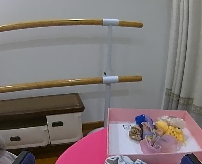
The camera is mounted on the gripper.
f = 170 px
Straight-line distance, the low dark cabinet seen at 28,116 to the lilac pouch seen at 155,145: 4.0 feet.
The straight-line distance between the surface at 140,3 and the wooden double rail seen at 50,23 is 3.2 feet.
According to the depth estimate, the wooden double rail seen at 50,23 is 4.2 feet from the camera.
